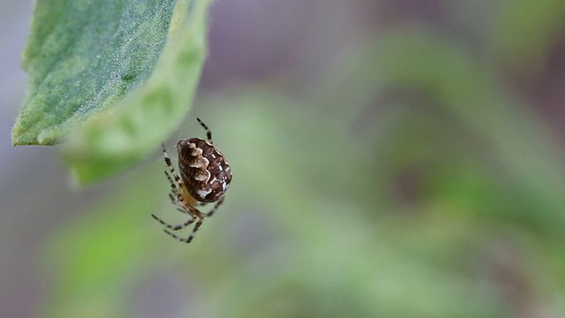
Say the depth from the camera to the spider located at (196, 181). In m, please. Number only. 0.166
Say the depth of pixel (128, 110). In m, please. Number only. 0.092
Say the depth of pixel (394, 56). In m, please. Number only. 0.213
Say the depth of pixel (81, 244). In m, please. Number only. 0.208
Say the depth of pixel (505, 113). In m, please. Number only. 0.205
